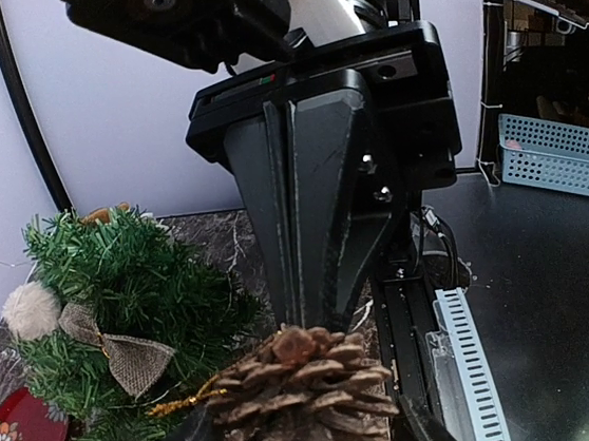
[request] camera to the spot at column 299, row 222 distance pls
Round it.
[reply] 0.10 m
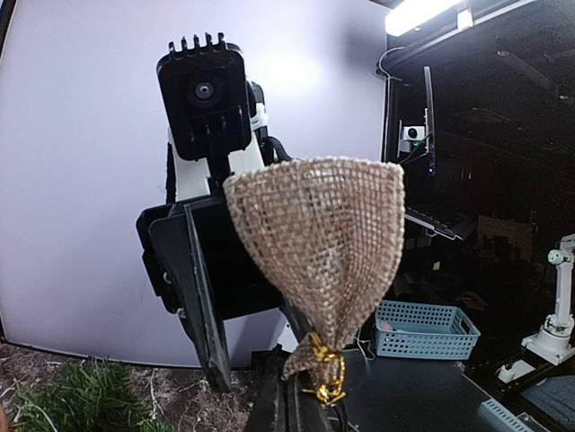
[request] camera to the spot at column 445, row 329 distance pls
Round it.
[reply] 0.83 m
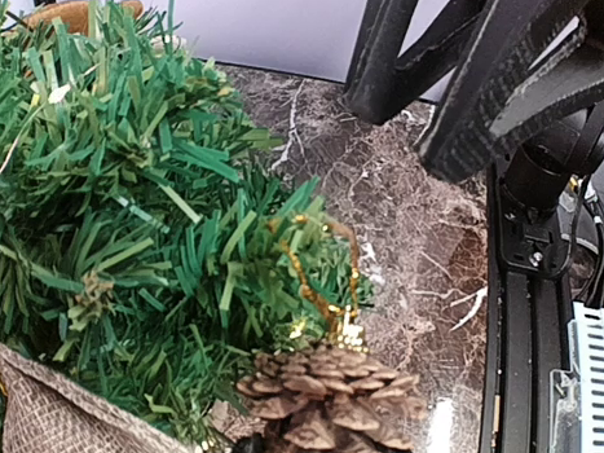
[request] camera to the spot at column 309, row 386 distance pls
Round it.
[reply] 0.08 m
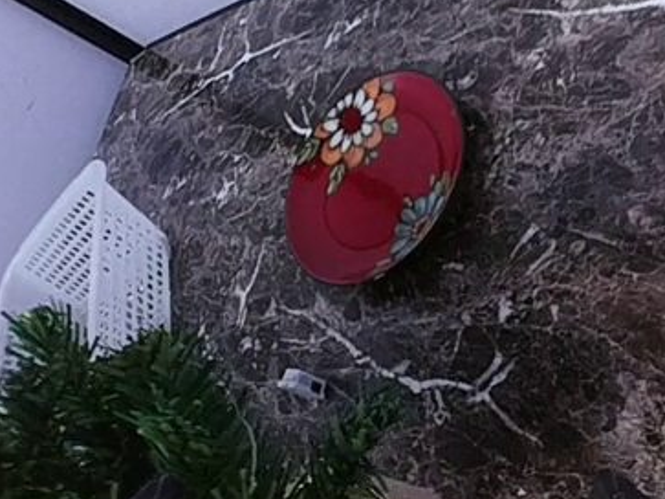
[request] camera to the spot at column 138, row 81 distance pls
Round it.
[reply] 0.85 m
